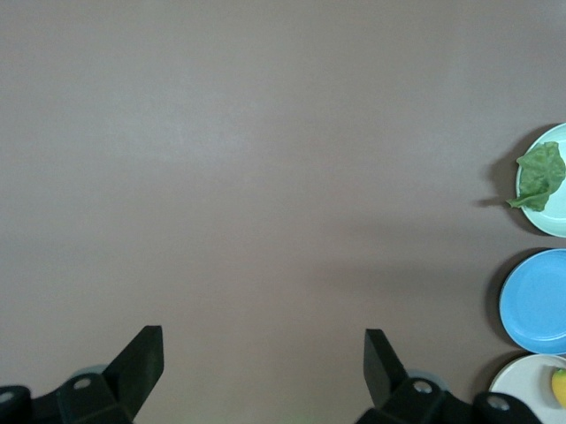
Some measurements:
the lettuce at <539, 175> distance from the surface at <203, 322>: 63.9 centimetres
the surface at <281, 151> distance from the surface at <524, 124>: 42.0 centimetres
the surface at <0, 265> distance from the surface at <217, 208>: 41.6 centimetres
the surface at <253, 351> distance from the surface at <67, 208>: 42.5 centimetres
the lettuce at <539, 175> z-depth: 56.7 centimetres
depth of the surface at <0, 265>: 62.2 centimetres
